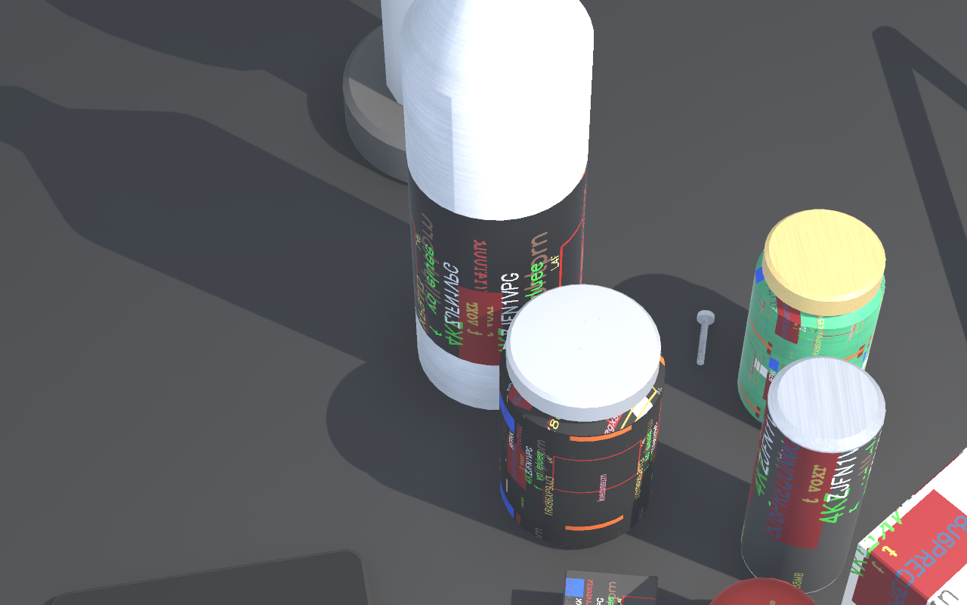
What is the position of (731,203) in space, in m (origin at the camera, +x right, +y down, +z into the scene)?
(0.144, -0.058, 1.112)

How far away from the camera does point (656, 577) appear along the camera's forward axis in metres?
0.916

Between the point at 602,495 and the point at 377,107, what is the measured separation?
0.992 ft

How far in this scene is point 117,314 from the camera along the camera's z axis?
1065mm

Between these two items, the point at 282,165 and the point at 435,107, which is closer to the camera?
the point at 435,107

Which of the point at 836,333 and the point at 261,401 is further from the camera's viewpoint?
the point at 261,401

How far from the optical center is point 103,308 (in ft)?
3.504

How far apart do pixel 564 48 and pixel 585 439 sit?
18.1 cm

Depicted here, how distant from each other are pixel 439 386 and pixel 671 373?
126 mm

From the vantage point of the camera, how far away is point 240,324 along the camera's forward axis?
106.0 cm

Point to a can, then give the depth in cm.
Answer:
(811, 471), 86.3 cm

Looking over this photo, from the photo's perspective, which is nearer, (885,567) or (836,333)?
(885,567)

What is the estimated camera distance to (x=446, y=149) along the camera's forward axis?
2.864ft

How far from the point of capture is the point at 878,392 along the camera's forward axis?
0.866 meters

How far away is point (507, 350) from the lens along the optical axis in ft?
2.932

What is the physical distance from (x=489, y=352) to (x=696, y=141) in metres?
0.236

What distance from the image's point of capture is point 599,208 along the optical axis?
3.644 ft

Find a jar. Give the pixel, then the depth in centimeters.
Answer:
(579,414), 87.8 centimeters

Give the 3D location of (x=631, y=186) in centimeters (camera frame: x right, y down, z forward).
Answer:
(8.7, -6.8, 112.1)
